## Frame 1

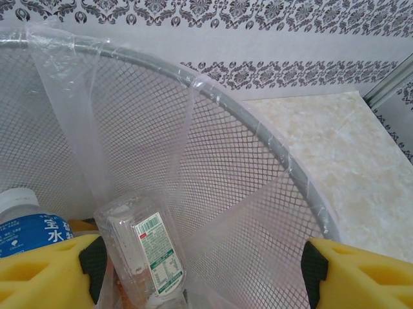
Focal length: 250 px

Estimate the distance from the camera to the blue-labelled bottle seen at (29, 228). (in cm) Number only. 18.0
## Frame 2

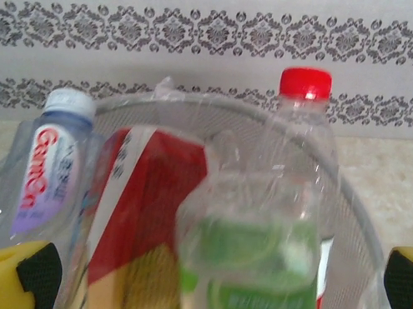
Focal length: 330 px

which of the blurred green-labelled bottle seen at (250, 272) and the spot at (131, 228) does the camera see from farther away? spot at (131, 228)
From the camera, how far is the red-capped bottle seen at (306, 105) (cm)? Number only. 20.8
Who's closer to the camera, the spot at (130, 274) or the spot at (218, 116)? spot at (130, 274)
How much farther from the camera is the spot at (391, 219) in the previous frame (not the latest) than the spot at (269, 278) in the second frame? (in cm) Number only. 37.1
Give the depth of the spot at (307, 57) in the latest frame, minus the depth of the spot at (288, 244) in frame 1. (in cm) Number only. 32.7
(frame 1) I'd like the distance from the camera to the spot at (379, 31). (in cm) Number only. 49.7
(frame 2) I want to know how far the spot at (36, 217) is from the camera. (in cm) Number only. 18.4
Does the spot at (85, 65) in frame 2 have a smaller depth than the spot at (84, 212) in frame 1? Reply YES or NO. NO
